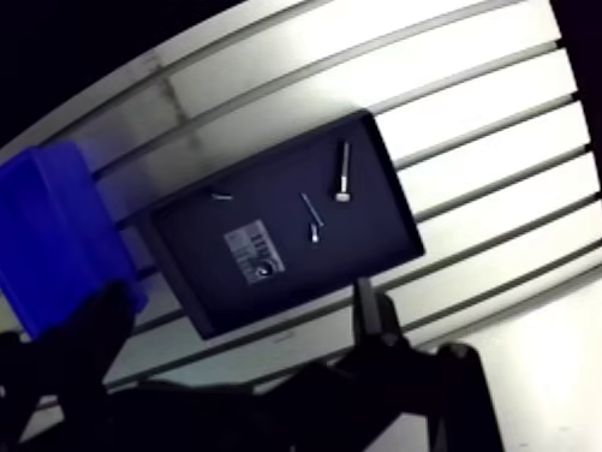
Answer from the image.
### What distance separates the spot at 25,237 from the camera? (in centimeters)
38.9 centimeters

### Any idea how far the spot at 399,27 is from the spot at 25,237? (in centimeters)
38.7 centimeters

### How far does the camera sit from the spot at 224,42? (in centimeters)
35.3 centimeters

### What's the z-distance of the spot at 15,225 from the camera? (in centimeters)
37.8 centimeters

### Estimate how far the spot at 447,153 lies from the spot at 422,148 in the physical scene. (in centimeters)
2.3 centimeters

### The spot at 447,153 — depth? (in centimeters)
37.0 centimeters

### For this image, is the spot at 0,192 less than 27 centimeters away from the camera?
no

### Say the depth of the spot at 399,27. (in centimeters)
33.9 centimeters

